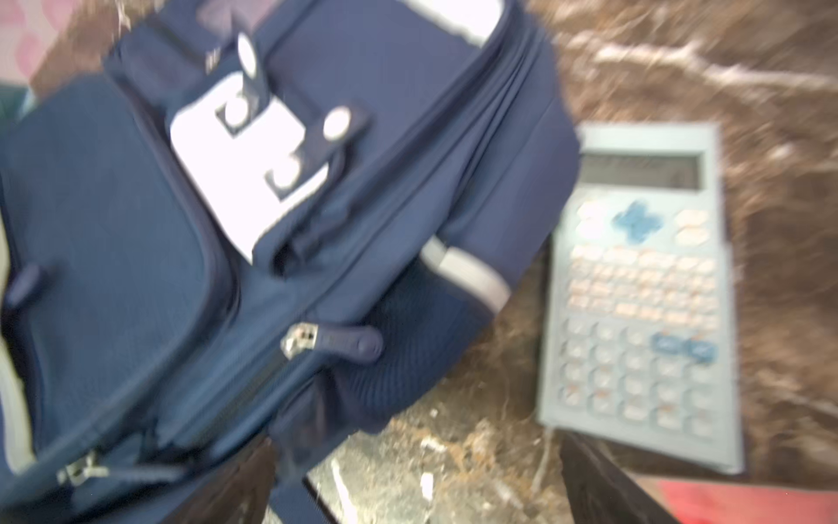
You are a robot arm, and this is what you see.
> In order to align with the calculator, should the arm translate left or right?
right
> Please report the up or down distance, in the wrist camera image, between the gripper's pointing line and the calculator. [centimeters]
0.7 cm up
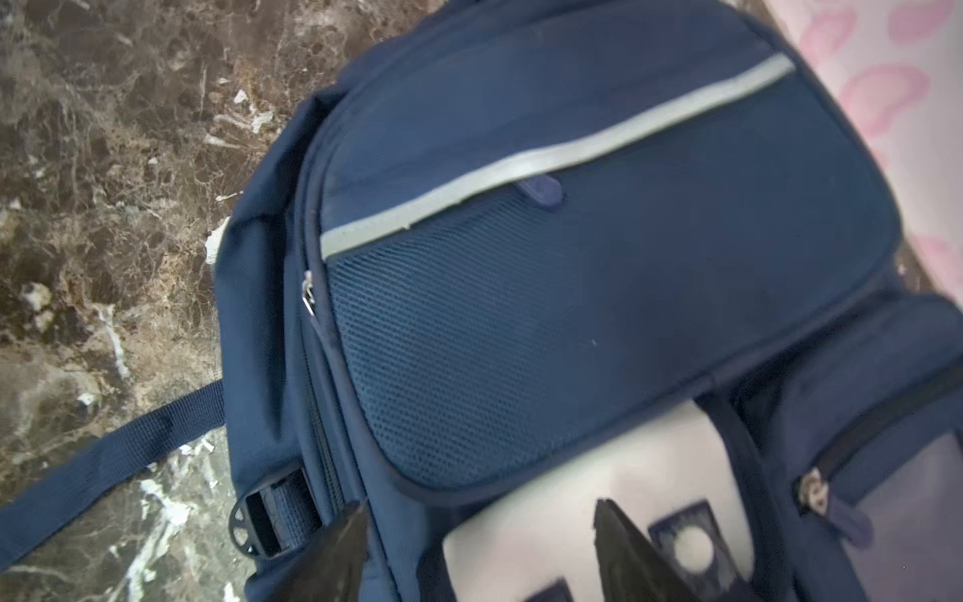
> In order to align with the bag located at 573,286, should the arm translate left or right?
right
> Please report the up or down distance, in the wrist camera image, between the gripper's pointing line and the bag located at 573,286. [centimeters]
3.2 cm up
